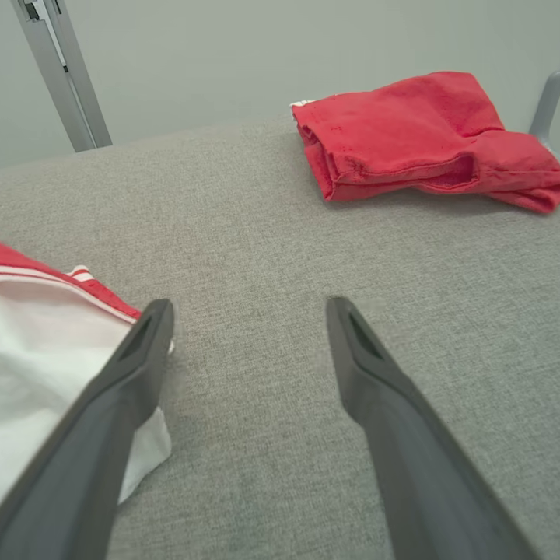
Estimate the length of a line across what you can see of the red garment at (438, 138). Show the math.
True size ~ 16.2 cm
Edges: (299, 130), (541, 145)
Apparent size = sqrt((541 - 299)**2 + (145 - 130)**2) = 242 px
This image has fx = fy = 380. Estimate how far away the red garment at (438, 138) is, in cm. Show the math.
Depth = focal length * true size / apparent size = 380 * 16.2 / 242 = 25.4 cm
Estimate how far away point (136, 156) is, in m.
0.353
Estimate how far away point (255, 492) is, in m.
0.145
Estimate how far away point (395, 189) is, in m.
0.247
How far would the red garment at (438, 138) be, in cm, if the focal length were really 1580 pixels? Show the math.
Depth = focal length * true size / apparent size = 1580 * 16.2 / 242 = 105.8 cm
